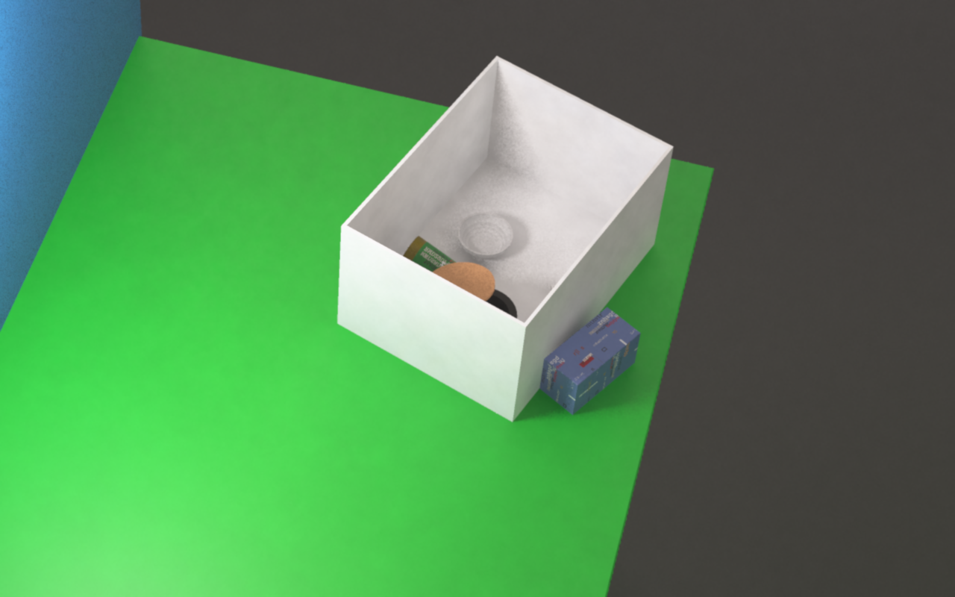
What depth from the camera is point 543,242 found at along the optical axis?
3714mm

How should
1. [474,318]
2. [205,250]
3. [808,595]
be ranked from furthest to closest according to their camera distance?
[808,595]
[205,250]
[474,318]

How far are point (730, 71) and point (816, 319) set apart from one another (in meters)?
0.621

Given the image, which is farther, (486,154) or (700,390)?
(700,390)

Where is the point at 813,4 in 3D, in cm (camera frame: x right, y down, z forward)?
(67.7, -59.1, 501.4)

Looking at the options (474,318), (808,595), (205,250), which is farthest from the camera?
(808,595)

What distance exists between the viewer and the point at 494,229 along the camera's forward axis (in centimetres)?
371.1

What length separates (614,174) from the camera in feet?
12.027

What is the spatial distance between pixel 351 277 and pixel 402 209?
0.154 metres

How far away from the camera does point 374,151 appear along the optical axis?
3807 millimetres

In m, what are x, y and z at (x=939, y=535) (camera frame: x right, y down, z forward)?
(0.788, 0.404, 4.241)

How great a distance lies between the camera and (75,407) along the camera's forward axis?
11.402 feet

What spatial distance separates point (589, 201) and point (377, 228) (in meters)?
0.374

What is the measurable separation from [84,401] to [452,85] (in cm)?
152.3

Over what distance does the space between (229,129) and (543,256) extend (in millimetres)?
530

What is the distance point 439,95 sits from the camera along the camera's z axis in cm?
478.9

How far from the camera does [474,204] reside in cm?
375.2

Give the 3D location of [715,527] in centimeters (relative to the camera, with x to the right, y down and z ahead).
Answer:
(40.4, 38.8, 422.0)

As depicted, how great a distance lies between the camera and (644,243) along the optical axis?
144.79 inches

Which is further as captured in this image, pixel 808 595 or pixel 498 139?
pixel 808 595

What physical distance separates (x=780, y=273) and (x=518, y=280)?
103.5 cm

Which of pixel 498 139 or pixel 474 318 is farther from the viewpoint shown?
pixel 498 139

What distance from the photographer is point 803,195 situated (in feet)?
15.406
